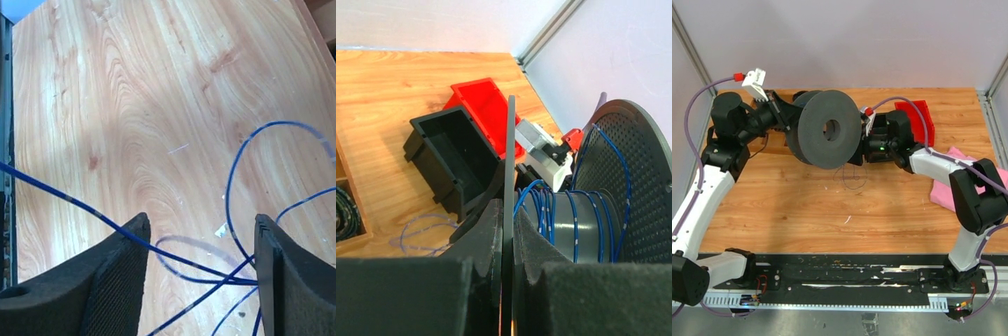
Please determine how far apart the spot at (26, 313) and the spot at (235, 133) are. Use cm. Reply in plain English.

They're about 29cm apart.

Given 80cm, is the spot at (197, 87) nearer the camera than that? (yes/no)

Yes.

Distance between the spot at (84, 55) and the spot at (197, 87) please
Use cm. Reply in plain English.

Somewhere around 20cm.

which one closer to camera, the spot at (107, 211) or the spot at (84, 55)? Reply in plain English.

The spot at (107, 211) sits closer.

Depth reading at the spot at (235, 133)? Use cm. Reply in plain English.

The spot at (235, 133) sits about 33cm away.

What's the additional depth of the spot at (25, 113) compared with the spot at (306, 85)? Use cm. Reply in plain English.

Roughly 22cm.

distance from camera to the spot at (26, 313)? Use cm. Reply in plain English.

Roughly 6cm from the viewpoint.

